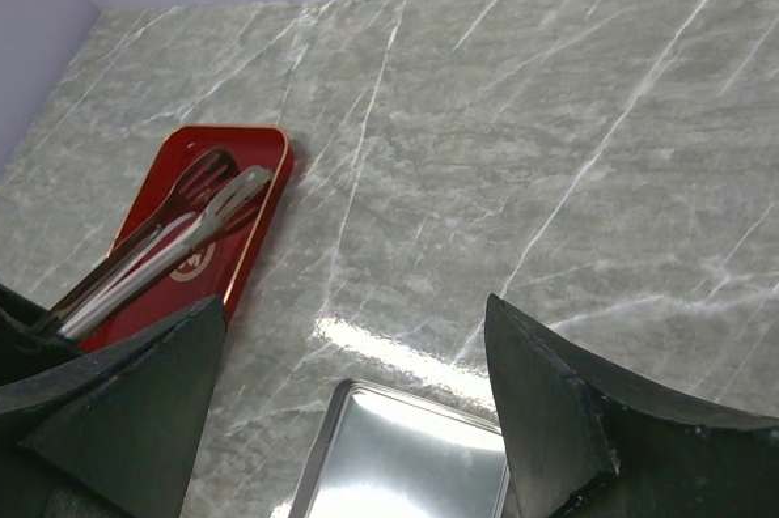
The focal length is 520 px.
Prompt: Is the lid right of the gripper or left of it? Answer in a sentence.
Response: With the gripper as reference, the lid sits to the right.

